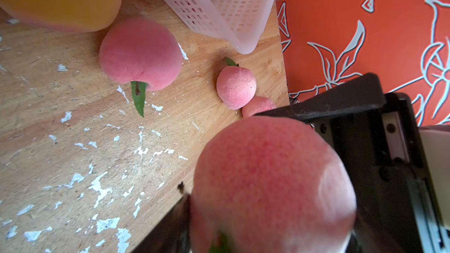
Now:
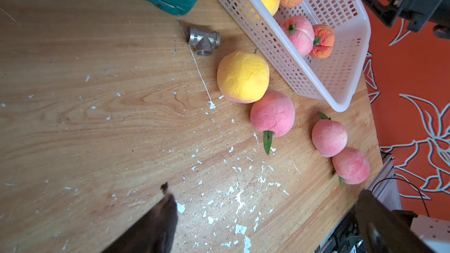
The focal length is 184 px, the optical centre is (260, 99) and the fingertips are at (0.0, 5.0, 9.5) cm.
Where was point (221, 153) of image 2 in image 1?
[40, 126]
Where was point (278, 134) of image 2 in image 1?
[155, 86]
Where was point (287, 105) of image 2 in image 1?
[164, 41]
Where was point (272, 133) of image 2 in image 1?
[144, 86]
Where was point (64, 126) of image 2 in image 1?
out of view
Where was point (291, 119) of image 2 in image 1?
[173, 62]
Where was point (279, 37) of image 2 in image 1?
out of view
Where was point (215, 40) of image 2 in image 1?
out of view
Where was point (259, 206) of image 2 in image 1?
[140, 185]
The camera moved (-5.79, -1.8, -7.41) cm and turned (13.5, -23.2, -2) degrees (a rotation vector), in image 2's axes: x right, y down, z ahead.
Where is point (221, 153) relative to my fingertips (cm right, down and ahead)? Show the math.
Match in image 1: (40, 126)
Lens distortion: small
With the camera's turn undone = (40, 126) rotated by (-13.5, 23.2, 2) degrees = (160, 153)
Disparity in x = 160 - 221 = -61 px
Pixels from centre = 160 - 260 = -100 px
Depth = (focal length × move right - pixels from centre × move ahead) / disparity = (184 × (-5.79) - (-100) × (-7.41)) / (-61) = (-1065.36 - 741) / (-61) = -1806.36 / (-61) = 29.6 cm
Right of the camera ≈ -6.3 cm
Down from the camera ≈ 8.2 cm
From the fingertips = (right, down, depth) - fingertips = (-6.3, 8.2, 29.6) - (0.0, 5.0, 9.5) = (-6.3, 3.2, 20.1) cm
If I closed now, would that point be between the fingertips? no
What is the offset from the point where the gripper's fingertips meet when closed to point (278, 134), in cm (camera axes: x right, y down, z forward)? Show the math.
Match in image 1: (155, 86)
Lens distortion: small
With the camera's turn undone = (155, 86) rotated by (-13.5, 23.2, 2) degrees = (238, 127)
Disparity in x = 238 - 278 = -40 px
Pixels from centre = 238 - 260 = -22 px
Depth = (focal length × move right - pixels from centre × move ahead) / disparity = (184 × (-5.79) - (-22) × (-7.41)) / (-40) = (-1065.36 - 163.02) / (-40) = -1228.38 / (-40) = 30.7 cm
Right of the camera ≈ 2.9 cm
Down from the camera ≈ 5.5 cm
From the fingertips = (right, down, depth) - fingertips = (2.9, 5.5, 30.7) - (0.0, 5.0, 9.5) = (2.9, 0.5, 21.2) cm
If I closed now, would that point be between the fingertips? no
